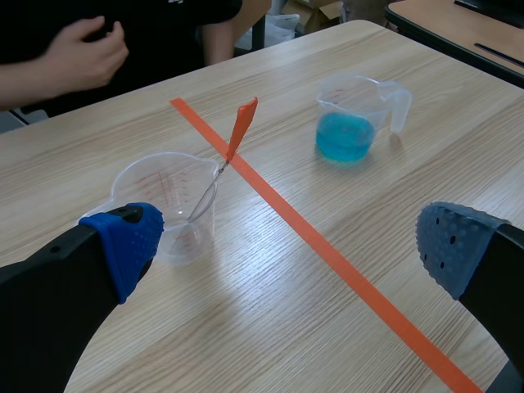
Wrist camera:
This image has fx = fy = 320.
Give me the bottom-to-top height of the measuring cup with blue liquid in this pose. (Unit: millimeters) 83 millimetres
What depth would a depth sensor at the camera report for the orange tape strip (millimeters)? 280 millimetres
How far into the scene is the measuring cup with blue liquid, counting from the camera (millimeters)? 457 millimetres
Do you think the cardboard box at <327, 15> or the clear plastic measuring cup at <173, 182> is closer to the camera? the clear plastic measuring cup
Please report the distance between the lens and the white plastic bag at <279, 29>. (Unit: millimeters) 2079 millimetres
